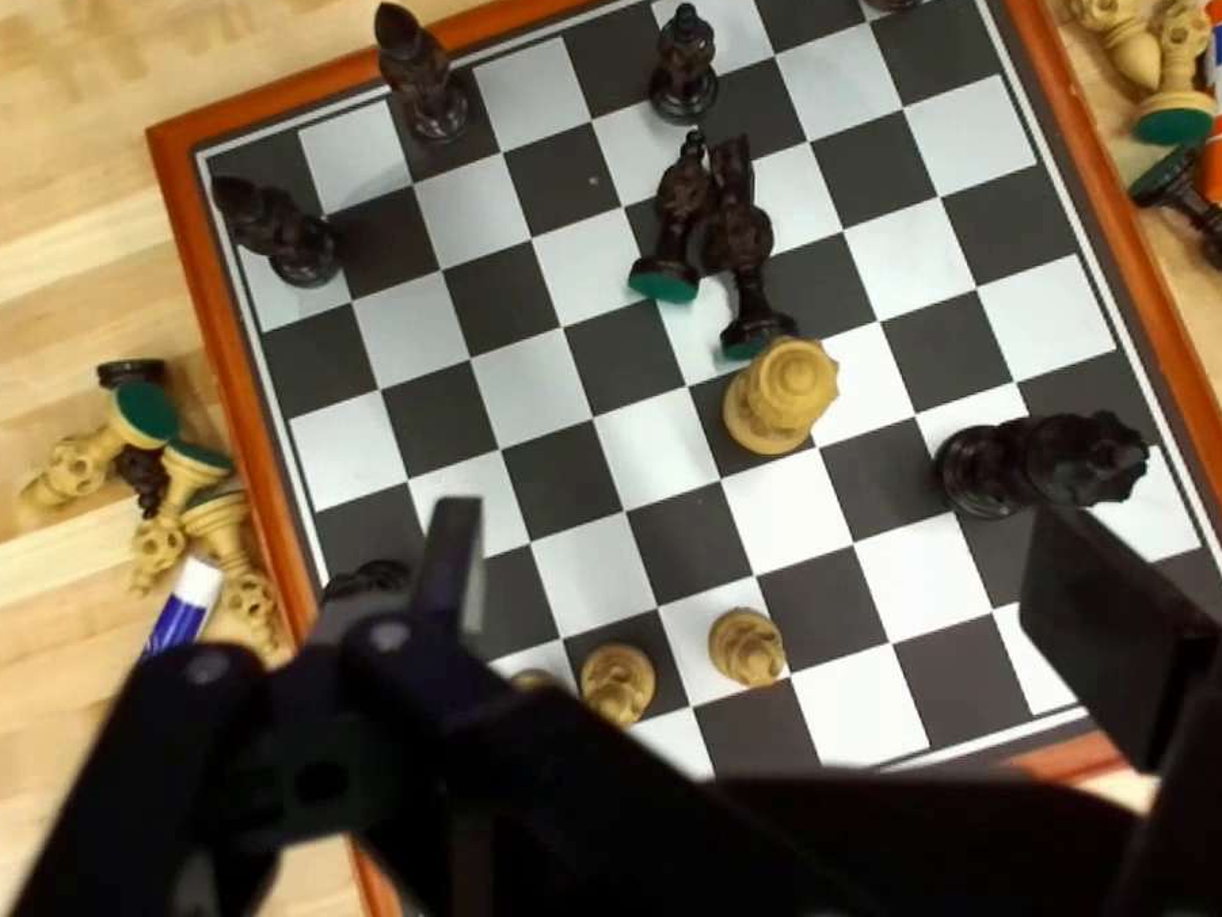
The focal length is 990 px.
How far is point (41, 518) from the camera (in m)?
0.430
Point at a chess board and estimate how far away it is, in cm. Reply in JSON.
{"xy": [1158, 295], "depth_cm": 39.1}
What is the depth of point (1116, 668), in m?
0.133
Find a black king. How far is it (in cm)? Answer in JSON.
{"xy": [1046, 463], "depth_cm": 29.0}
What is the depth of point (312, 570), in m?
0.403
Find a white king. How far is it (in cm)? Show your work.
Location: (781, 394)
Opposite edges: (750, 363), (812, 430)
Apparent size = √((812 − 750)² + (430 − 363)²) = 91 px
Physical size ≈ 2.9 cm
Depth = focal length × physical size / apparent size = 990 × 2.9 / 91 = 31.5 cm
